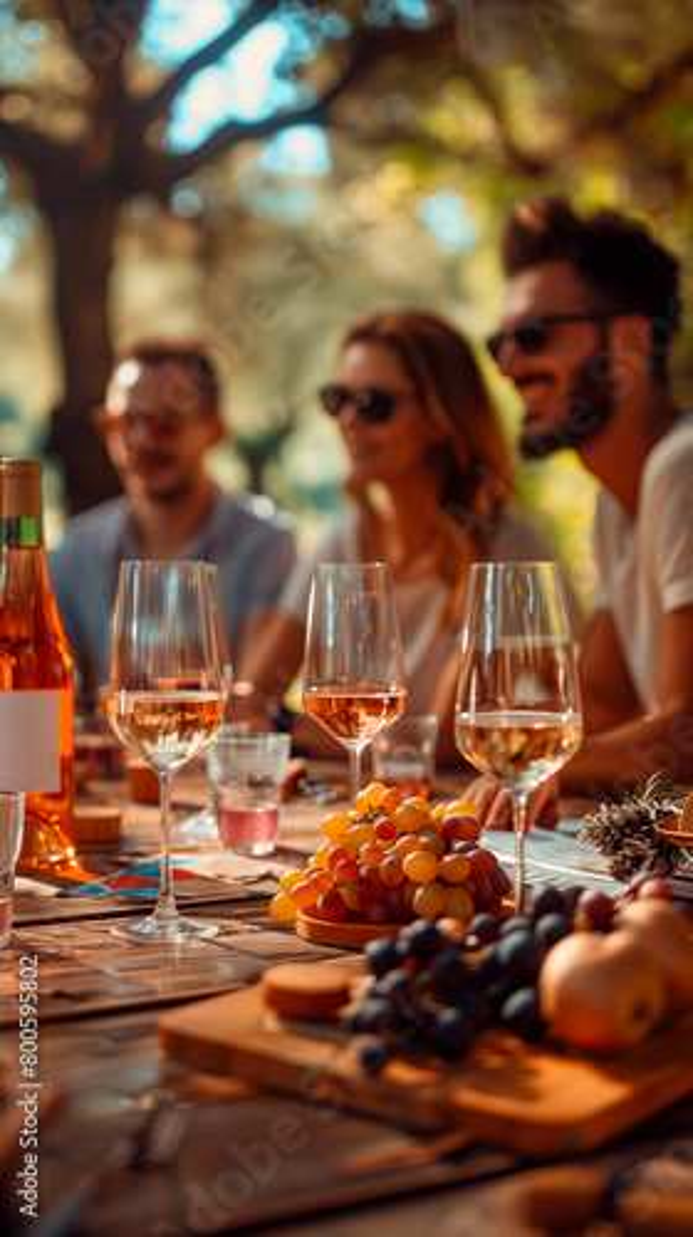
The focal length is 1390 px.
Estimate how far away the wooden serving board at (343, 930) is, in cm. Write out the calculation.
Edges: (294, 922), (395, 933)
Actual span ≈ 7.5 cm
Span in the image = √((395 - 294)² + (933 - 922)²) = 102 px
Depth = focal length × actual span / span in the image = 1390 × 7.5 / 102 = 102.2 cm
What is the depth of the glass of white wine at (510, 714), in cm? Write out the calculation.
Edges: (519, 563), (519, 912)
Actual span ≈ 23.6 cm
Span in the image = 912 - 563 = 349 px
Depth = focal length × actual span / span in the image = 1390 × 23.6 / 349 = 94.0 cm
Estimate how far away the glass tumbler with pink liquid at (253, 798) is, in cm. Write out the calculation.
Edges: (250, 733), (235, 852)
Actual span ≈ 12.8 cm
Span in the image = √((250 - 235)² + (852 - 733)²) = 120 px
Depth = focal length × actual span / span in the image = 1390 × 12.8 / 120 = 148.3 cm
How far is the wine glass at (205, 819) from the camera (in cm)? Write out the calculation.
Edges: (218, 568), (194, 841)
Actual span ≈ 31.9 cm
Span in the image = √((218 - 194)² + (841 - 568)²) = 274 px
Depth = focal length × actual span / span in the image = 1390 × 31.9 / 274 = 161.8 cm
